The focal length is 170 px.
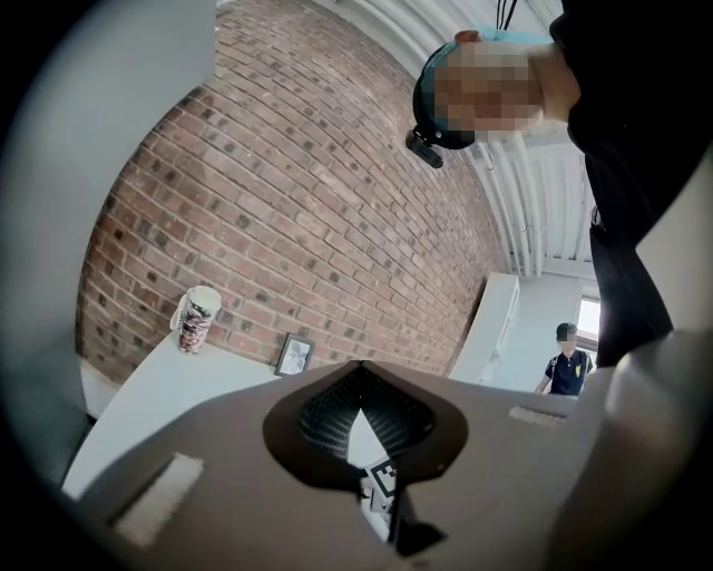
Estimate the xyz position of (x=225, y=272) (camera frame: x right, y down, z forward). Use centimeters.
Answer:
(-39.5, -3.1, 42.5)

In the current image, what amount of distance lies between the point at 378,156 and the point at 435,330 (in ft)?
3.418

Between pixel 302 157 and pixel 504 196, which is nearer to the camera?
pixel 302 157

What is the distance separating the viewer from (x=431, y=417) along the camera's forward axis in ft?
0.175

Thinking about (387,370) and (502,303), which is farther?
(502,303)

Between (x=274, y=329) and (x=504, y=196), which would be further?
(x=504, y=196)

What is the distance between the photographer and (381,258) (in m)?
0.709

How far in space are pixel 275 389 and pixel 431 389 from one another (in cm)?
7.7

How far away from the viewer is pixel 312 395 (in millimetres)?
68

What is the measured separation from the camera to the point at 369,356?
2.525 feet

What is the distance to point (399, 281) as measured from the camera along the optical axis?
0.788 metres

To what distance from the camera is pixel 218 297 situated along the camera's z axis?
0.371 m

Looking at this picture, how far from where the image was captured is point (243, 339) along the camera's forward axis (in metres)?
0.477

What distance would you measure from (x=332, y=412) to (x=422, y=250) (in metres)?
0.876

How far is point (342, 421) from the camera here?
0.084m

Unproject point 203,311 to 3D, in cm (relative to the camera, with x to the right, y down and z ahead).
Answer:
(-37.3, 6.9, 31.8)

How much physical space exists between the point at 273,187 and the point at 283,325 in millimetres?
450
